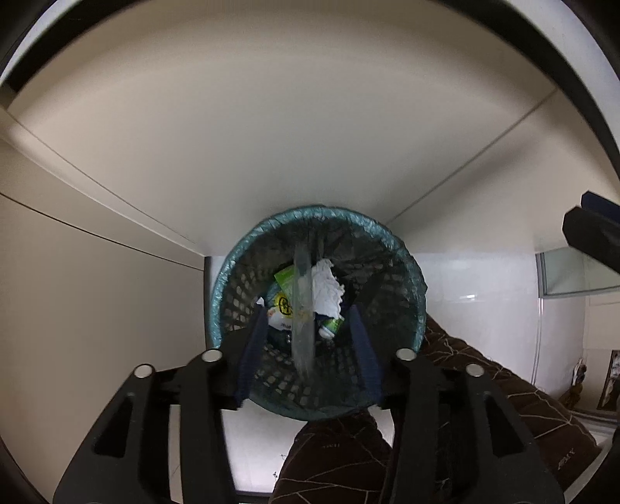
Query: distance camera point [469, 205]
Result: roughly 33.7 centimetres
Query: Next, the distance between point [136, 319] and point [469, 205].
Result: roughly 62.8 centimetres
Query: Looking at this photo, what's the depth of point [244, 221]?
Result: roughly 41.6 centimetres
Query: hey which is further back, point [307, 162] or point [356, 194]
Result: point [356, 194]
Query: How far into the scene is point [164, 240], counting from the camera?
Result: roughly 47.7 centimetres
